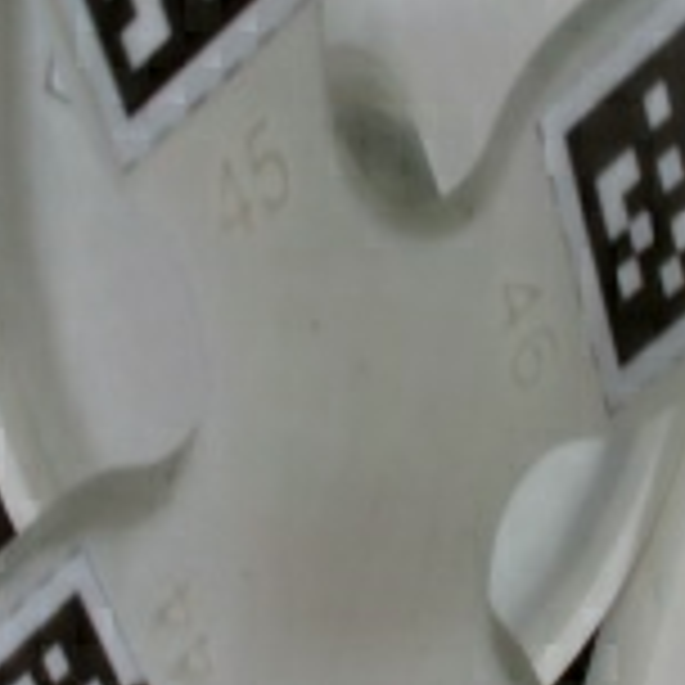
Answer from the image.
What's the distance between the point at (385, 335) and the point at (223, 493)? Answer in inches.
About 1.0 inches.
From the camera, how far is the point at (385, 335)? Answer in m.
0.090 metres from the camera.
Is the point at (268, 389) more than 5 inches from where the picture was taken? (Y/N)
N
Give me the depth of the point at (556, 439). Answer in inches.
3.7 inches from the camera.
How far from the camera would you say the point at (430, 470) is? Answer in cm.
I'd estimate 9.3 centimetres.
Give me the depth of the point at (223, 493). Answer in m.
About 0.094 metres.
